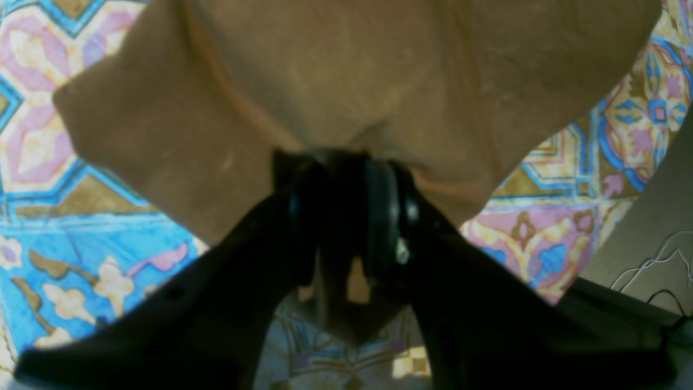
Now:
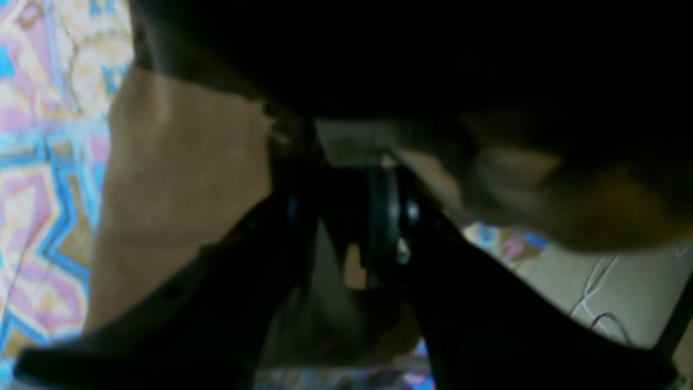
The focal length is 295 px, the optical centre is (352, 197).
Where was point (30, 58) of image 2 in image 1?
out of view
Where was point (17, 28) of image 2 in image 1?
out of view
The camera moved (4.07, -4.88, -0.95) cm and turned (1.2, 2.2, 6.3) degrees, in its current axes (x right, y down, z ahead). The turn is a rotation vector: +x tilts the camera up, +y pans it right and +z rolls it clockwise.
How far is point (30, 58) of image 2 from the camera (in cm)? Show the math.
Same point in image 1: out of view, so can't triangulate
Depth by eye ~ 10.6 cm
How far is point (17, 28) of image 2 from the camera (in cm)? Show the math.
Same point in image 1: out of view, so can't triangulate
Depth by eye ~ 10.4 cm
